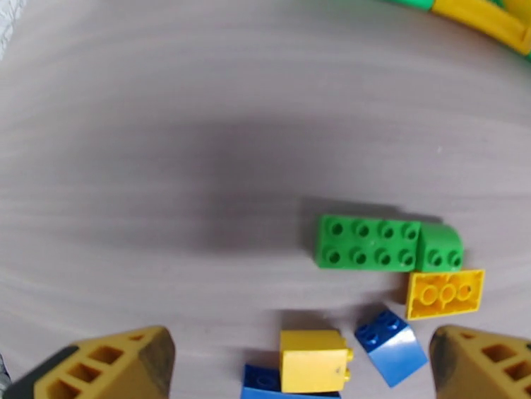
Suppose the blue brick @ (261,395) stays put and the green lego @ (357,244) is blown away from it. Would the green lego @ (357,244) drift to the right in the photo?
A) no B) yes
B) yes
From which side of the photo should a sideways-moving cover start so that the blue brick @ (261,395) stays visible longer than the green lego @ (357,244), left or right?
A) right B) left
A) right
